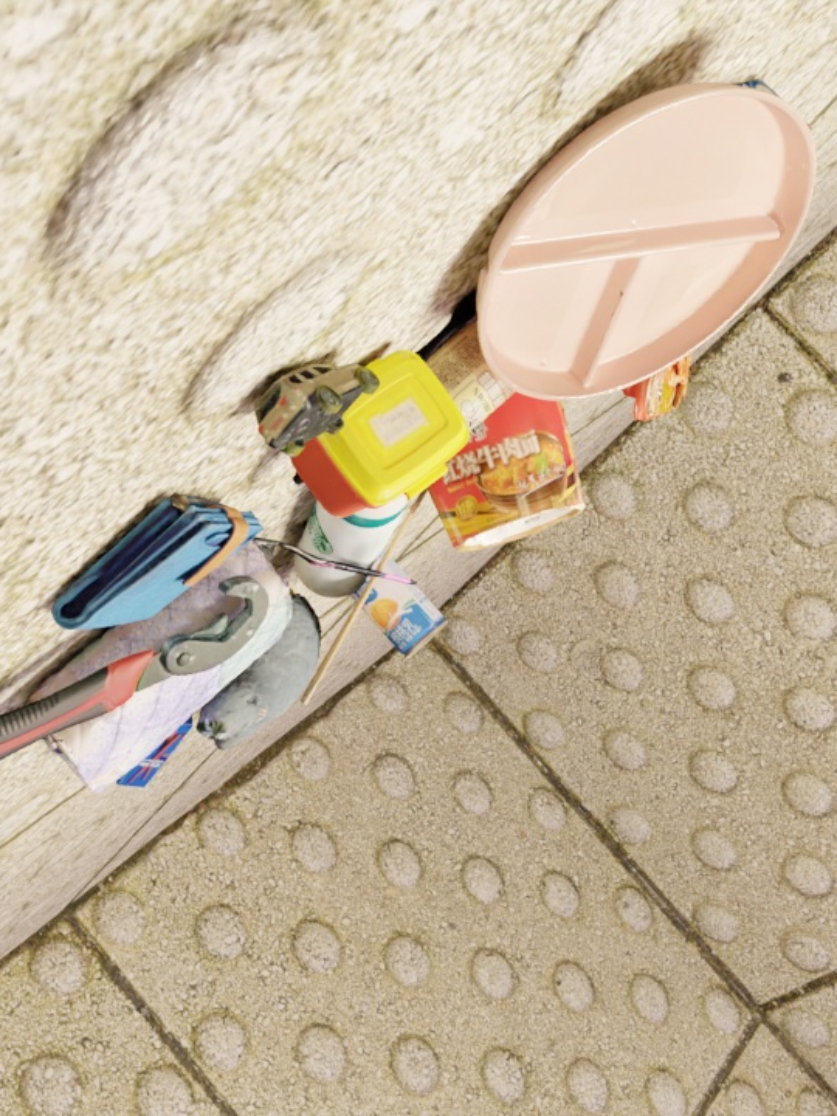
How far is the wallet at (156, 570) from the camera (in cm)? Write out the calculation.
Endpoints: (65, 629), (227, 506)
Real size: about 12.0 cm
Size in the image = sqrt((227 - 65)^2 + (629 - 506)^2) = 203 px
Focal length: about 1420 px
Depth = focal length * real size / size in the image = 1420 * 12.0 / 203 = 83.9 cm
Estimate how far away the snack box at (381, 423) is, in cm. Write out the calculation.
Endpoints: (439, 380), (327, 511)
Real size: about 10.7 cm
Size in the image = sqrt((439 - 327)^2 + (511 - 380)^2) = 172 px
Depth = focal length * real size / size in the image = 1420 * 10.7 / 172 = 88.3 cm
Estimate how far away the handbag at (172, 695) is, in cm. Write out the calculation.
Endpoints: (58, 753), (275, 571)
Real size: about 19.8 cm
Size in the image = sqrt((275 - 58)^2 + (753 - 571)^2) = 283 px
Depth = focal length * real size / size in the image = 1420 * 19.8 / 283 = 99.3 cm
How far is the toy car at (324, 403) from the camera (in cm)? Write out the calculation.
Endpoints: (258, 430), (367, 366)
Real size: about 6.9 cm
Size in the image = sqrt((367 - 258)^2 + (430 - 366)^2) = 126 px
Depth = focal length * real size / size in the image = 1420 * 6.9 / 126 = 77.8 cm
